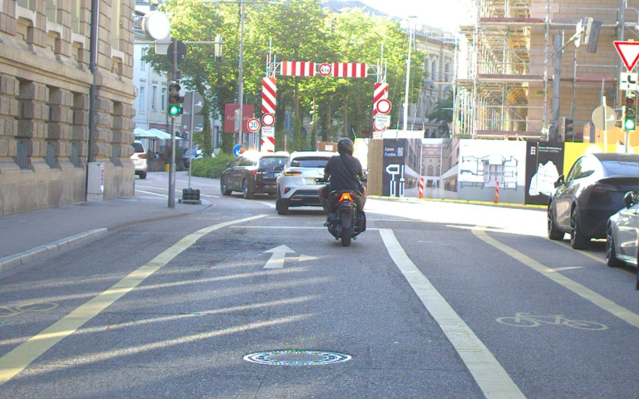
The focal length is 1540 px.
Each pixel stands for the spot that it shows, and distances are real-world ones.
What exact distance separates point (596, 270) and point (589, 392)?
37.2ft

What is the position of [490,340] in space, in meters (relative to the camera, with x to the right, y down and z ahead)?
(1.39, 1.14, 12.60)

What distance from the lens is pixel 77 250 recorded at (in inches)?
911

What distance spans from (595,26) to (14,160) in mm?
27346

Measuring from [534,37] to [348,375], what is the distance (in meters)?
51.5

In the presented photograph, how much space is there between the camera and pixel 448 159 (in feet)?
164

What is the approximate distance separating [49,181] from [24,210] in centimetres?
238

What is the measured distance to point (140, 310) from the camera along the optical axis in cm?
1476

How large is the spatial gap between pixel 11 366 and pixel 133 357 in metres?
0.92

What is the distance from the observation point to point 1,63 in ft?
90.1

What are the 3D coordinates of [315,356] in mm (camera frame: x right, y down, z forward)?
(-33, 1154, 11448)

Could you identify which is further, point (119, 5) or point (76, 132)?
point (119, 5)

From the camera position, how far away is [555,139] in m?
54.6

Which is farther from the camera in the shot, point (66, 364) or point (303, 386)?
point (66, 364)

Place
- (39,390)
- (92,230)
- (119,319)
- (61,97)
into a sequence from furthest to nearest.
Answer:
(61,97)
(92,230)
(119,319)
(39,390)

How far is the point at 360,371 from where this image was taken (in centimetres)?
1055

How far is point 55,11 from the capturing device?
3261cm

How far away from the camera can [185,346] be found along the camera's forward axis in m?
12.0

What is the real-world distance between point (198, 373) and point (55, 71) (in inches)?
886

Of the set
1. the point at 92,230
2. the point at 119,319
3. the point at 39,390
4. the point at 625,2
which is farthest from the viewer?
the point at 625,2

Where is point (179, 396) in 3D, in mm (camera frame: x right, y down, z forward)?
(-870, 1217, 9607)

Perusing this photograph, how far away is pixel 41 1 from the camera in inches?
1253

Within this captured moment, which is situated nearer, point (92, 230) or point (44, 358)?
point (44, 358)
